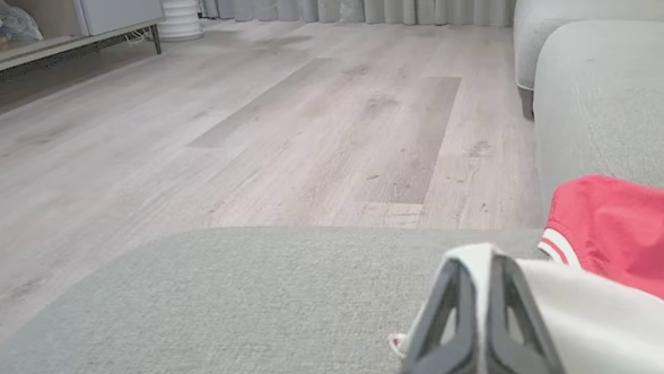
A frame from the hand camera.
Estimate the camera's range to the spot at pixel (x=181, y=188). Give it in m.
Maybe 1.458 metres.
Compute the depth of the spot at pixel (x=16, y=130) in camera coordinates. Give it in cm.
I'd estimate 196.0 centimetres.
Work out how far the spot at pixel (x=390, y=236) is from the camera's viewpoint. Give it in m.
Roughly 0.418 metres.
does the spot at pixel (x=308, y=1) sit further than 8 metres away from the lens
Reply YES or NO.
NO
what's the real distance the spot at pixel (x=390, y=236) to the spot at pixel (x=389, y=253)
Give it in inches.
1.3 inches or so.
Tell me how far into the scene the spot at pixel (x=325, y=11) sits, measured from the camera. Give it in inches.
I'd say 144.9 inches.
